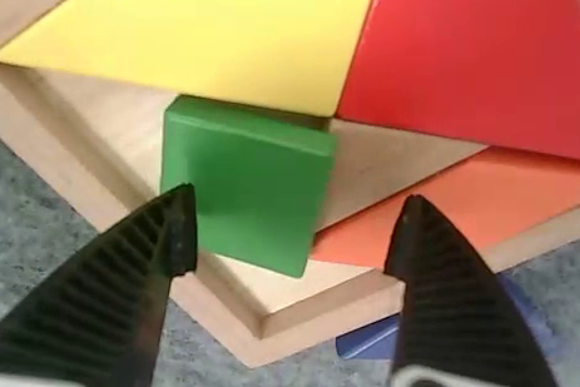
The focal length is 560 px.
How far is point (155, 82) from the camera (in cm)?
12.1
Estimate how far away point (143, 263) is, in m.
0.102
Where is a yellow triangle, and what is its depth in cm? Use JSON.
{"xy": [236, 3], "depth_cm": 11.2}
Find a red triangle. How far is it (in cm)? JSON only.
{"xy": [486, 3], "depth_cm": 10.9}
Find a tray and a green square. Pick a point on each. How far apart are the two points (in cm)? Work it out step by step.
Tray: at (21, 113), depth: about 12.5 cm
Green square: at (246, 184), depth: about 12.7 cm
Offset across the image: about 5.2 cm
Depth offset = 12.7 - 12.5 = 0.2 cm
Straight-line distance = sqrt(offset across the image^2 + depth offset^2) = sqrt(5.2^2 + 0.2^2) = 5.2 cm
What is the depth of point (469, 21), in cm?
11.1
